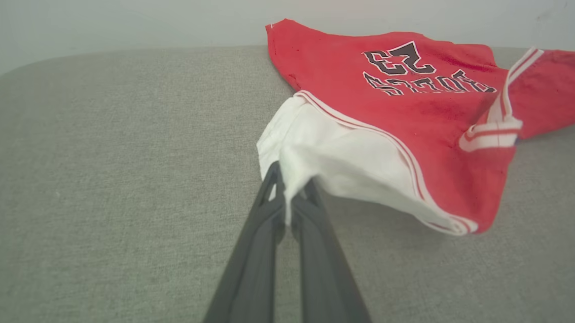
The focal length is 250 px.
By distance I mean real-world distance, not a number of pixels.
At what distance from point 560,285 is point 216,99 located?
333 millimetres

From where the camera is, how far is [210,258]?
165 mm

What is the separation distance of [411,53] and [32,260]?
46.3cm

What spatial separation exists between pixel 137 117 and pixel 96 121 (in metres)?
0.04

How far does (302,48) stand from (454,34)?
48.2 cm

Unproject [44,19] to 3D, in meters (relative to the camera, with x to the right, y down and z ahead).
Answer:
(-0.452, -0.263, 0.438)

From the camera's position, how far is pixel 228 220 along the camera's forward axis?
180 mm

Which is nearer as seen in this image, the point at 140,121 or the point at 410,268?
the point at 410,268

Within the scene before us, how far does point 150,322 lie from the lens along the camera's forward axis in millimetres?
145

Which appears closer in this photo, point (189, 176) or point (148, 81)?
point (189, 176)

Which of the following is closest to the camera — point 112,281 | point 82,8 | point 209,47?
point 112,281

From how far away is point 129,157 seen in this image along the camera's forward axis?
214 mm

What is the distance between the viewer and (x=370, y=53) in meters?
0.36

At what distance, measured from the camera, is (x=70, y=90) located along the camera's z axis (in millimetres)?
282

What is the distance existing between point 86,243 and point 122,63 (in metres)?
0.26

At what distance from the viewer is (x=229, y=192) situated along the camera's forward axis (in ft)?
0.64

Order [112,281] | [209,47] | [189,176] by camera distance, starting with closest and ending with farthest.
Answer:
[112,281] < [189,176] < [209,47]

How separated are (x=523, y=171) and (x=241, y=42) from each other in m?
0.52

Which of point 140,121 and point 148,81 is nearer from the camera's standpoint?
point 140,121

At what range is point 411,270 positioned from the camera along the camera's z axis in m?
0.17

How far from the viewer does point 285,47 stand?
351mm

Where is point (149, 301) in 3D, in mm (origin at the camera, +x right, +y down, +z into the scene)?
(-82, 83, 151)

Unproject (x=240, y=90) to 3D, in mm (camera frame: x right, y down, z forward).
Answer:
(-54, -81, 281)
